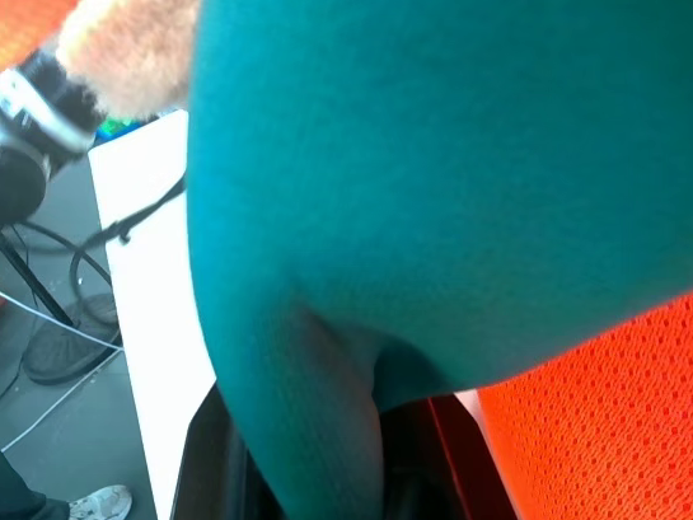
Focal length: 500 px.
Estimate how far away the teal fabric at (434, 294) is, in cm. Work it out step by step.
True span ≈ 5.5 cm
Endpoints: (195, 294), (680, 294)
Apparent span = 680 − 195 = 485 px
Distance = focal length × true span / apparent span = 500 × 5.5 / 485 = 5.7 cm
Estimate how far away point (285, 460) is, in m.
0.056
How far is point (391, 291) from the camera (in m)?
0.053
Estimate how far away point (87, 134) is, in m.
0.278
